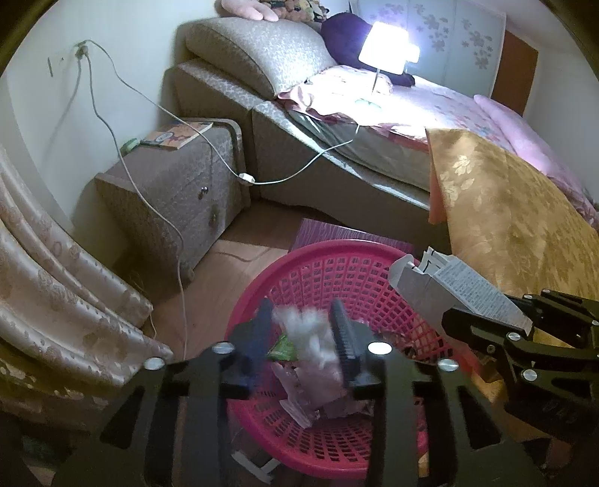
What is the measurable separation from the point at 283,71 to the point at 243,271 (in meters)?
0.812

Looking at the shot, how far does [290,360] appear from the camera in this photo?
22.8 cm

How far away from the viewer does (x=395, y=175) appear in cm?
72.9

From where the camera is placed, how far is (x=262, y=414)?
14.6cm

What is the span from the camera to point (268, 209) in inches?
40.29

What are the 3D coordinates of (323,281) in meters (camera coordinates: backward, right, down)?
(-0.239, 0.025, 0.034)

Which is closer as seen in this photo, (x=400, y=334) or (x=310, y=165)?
(x=400, y=334)

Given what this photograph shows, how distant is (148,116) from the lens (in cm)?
66.8

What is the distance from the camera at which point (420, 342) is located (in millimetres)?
208

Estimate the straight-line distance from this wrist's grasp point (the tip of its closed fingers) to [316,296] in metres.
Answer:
0.122

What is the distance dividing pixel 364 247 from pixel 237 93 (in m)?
0.793

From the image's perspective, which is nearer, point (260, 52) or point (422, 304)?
point (422, 304)

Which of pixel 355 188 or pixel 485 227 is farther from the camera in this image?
pixel 355 188

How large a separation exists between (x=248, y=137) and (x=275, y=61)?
1.147 feet

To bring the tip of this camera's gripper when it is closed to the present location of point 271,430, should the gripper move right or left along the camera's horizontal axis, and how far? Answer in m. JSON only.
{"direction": "left", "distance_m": 0.020}

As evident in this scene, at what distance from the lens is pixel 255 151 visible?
32.61 inches

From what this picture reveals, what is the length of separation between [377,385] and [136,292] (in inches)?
30.52

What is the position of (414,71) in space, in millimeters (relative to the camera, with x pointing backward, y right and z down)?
(-2330, 1702, -2606)

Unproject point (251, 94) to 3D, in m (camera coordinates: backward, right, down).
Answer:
(-0.713, -0.178, -0.577)

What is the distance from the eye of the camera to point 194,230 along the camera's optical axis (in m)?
0.736

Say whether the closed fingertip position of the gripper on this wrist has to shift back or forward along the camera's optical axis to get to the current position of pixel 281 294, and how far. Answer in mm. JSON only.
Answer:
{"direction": "forward", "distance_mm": 85}

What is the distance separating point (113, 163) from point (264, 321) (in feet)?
3.043

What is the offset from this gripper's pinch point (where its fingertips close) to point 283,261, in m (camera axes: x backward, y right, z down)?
(-0.072, -0.013, -0.024)

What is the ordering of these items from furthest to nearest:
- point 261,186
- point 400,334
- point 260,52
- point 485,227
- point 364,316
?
point 261,186, point 260,52, point 364,316, point 400,334, point 485,227

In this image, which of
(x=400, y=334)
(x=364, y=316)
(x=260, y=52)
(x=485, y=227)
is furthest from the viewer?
(x=260, y=52)

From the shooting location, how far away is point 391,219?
0.800 metres

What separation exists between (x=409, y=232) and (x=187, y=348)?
889 mm
